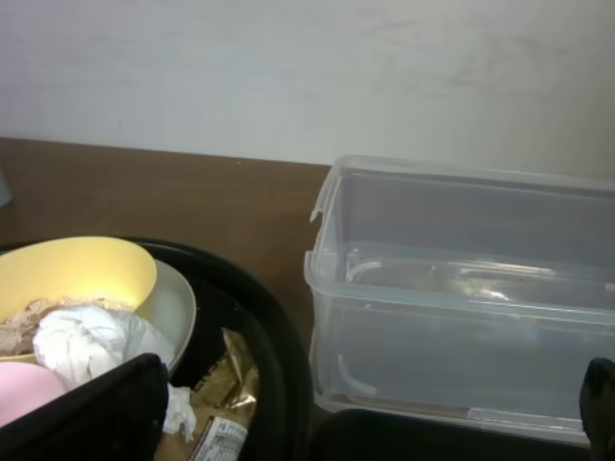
How far forward until the jaws are level with the bowl near (76, 266) in m? A rough figure will do. Tell me briefly.
=> Roughly 0.20 m ahead of the tips.
Side offset from my fingertips to the bowl near (76, 266) in m? A rough figure will do. Tell me briefly.
=> Maybe 0.22 m to the left.
